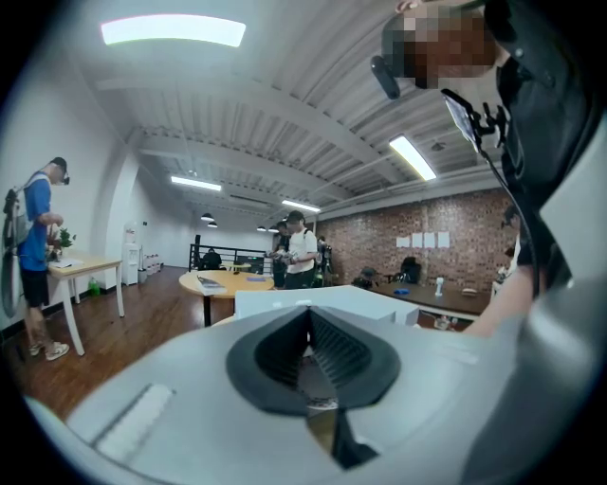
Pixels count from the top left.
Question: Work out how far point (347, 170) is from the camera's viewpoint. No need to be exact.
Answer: 3.0 m.

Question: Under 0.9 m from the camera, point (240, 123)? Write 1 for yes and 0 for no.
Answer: 0

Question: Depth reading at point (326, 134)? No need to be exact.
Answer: 1.6 m.

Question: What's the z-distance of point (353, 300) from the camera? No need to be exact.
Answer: 0.4 m.

